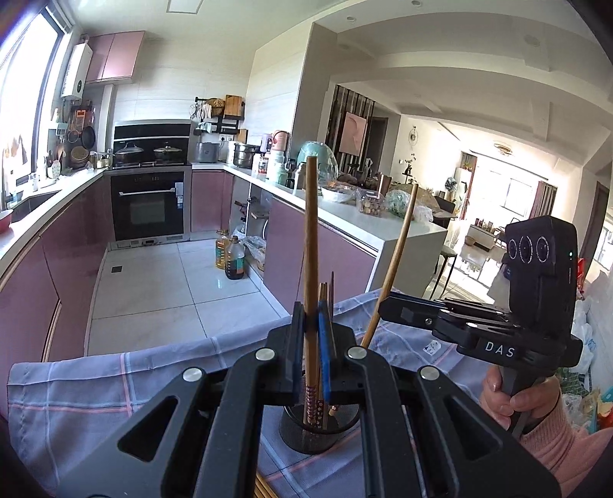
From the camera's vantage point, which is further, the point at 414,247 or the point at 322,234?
the point at 322,234

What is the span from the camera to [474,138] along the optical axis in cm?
388.1

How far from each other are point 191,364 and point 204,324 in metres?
1.136

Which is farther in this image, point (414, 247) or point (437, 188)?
point (437, 188)

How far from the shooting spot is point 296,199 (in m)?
1.120

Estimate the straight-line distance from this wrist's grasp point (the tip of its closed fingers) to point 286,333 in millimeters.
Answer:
34

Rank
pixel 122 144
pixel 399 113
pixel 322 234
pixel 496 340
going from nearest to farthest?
1. pixel 496 340
2. pixel 322 234
3. pixel 122 144
4. pixel 399 113

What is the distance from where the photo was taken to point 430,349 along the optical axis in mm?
411

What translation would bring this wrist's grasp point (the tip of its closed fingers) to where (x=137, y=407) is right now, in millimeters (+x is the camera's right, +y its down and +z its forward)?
(-232, 182, 68)

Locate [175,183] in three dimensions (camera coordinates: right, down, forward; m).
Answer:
(-1.244, -0.600, 1.895)

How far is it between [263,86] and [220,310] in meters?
2.143

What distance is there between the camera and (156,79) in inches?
65.30

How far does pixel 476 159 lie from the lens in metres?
4.271

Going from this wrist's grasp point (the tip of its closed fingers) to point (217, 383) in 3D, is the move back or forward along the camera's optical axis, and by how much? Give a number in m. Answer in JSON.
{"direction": "back", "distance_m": 0.060}

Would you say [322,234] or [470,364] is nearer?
[470,364]

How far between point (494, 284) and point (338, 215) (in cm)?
343.3

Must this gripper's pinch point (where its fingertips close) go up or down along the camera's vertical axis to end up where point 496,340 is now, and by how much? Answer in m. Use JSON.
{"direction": "down", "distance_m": 0.021}

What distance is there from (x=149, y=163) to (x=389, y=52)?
2.744 m

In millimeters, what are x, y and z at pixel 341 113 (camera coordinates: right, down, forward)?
(512, -2091, 3221)

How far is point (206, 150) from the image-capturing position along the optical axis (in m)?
2.064

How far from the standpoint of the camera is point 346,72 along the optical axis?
2443mm

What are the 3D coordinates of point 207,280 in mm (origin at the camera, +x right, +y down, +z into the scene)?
(-786, 262, 1715)

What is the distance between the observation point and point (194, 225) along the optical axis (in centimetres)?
220.0

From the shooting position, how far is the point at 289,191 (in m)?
1.254

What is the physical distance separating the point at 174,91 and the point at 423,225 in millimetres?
2723

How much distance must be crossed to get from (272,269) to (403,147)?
3.992 meters

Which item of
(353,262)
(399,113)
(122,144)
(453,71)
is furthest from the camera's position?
(399,113)
